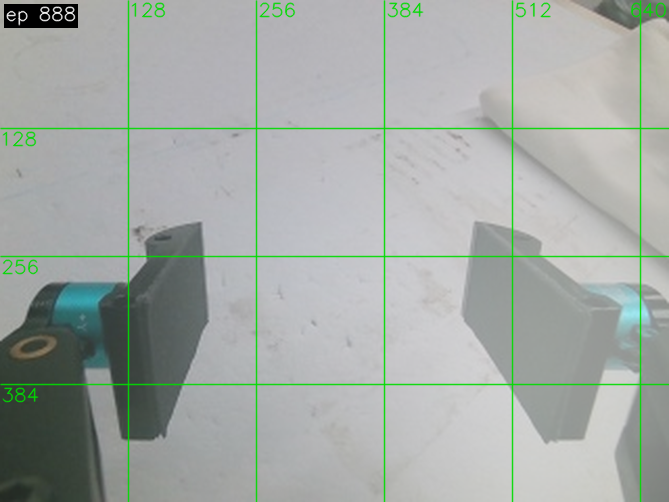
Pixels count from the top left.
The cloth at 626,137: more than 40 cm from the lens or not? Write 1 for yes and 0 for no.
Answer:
0
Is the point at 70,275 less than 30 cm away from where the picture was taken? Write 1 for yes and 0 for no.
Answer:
1
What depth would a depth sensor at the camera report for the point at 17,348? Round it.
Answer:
approx. 6 cm
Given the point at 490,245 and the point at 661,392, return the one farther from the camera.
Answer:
the point at 490,245
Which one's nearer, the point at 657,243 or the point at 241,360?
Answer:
the point at 241,360
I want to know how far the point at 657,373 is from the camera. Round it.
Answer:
approx. 7 cm
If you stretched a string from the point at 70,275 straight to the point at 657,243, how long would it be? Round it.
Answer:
approx. 26 cm
